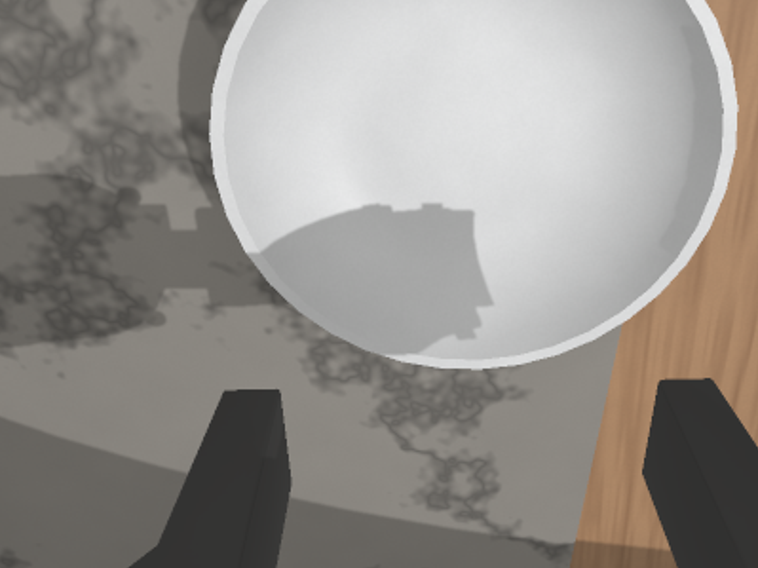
finger-to-bowl @ column 473, row 122 gap: 3 in
pixel column 415, row 519 left/right of gripper: left
wrist-cam vertical offset from the gripper axis to pixel column 415, row 519: down by 4 in
pixel column 232, row 137 horizontal side vs hand: left
